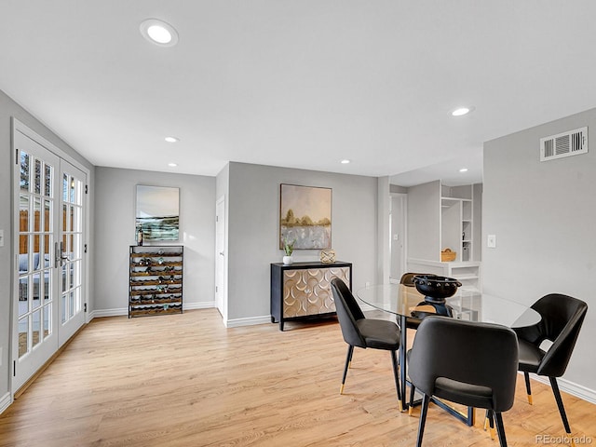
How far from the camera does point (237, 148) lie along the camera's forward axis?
340cm

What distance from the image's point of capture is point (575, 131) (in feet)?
7.76

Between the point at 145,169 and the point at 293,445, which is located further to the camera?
the point at 145,169

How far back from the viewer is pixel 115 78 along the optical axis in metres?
1.86

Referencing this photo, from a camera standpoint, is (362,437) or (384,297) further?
(384,297)

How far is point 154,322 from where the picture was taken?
13.8 feet

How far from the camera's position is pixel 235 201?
4.02 metres

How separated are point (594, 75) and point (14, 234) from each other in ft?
13.5

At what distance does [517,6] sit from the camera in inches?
49.2

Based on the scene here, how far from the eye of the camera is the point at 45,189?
109 inches

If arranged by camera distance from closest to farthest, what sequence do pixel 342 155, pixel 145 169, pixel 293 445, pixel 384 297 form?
pixel 293 445 → pixel 384 297 → pixel 342 155 → pixel 145 169

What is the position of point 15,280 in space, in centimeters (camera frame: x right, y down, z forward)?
(-215, 43, 222)

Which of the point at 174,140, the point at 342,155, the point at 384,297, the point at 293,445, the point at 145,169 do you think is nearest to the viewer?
the point at 293,445

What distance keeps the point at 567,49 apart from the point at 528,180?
4.69 feet

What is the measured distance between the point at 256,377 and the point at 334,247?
99.8 inches

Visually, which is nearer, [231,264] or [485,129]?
[485,129]

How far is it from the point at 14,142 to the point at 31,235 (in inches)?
30.6

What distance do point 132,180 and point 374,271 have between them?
167 inches

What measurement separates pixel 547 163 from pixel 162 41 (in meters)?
3.09

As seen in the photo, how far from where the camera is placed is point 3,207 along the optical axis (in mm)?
2074

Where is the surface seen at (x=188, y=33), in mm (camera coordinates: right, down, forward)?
(-533, -928, 1423)

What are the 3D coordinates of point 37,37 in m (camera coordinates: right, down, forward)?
(-1.31, -0.94, 1.47)

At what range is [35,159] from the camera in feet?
8.48
